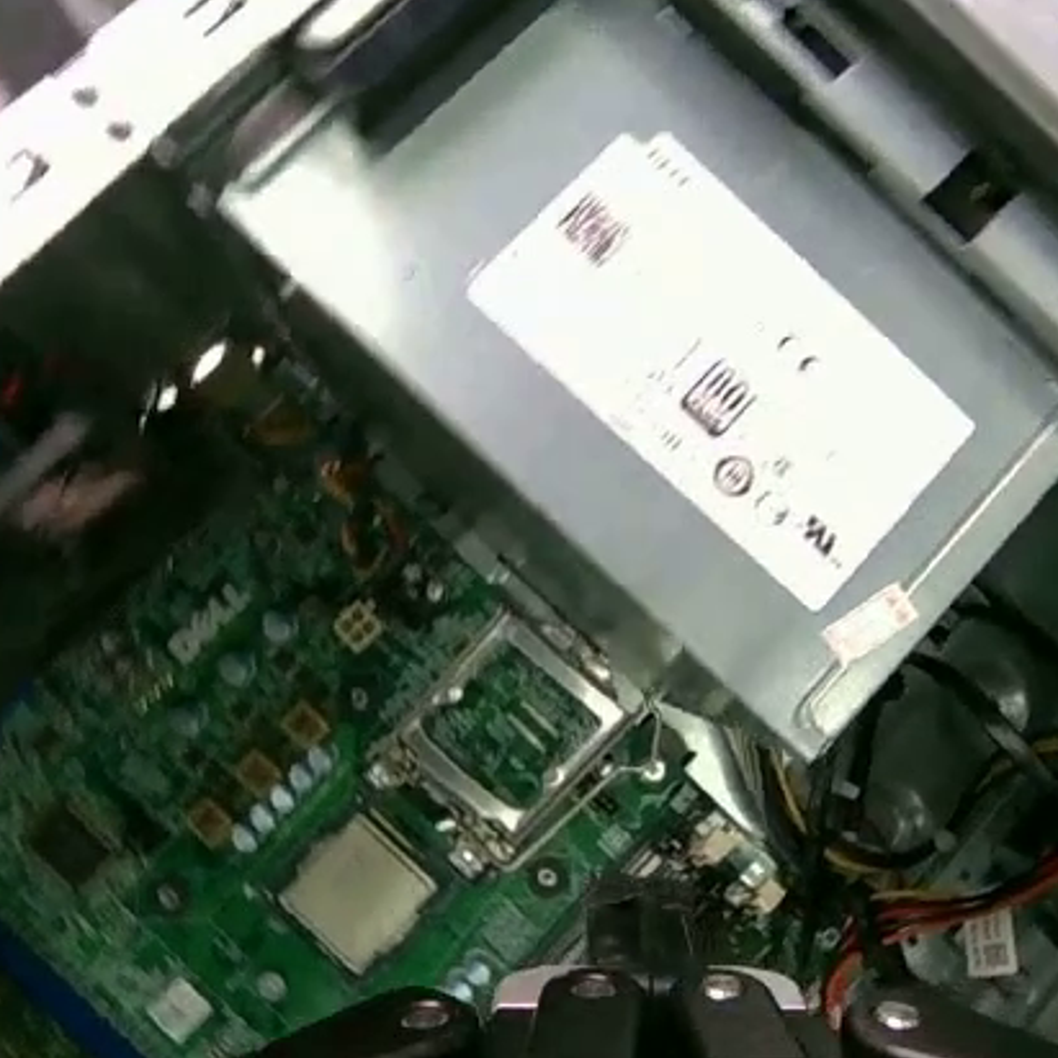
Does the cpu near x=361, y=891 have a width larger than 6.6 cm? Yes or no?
no

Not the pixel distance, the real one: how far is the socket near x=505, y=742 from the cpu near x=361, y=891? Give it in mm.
57 mm

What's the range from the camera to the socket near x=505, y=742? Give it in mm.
298 mm

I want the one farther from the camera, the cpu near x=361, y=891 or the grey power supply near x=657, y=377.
the cpu

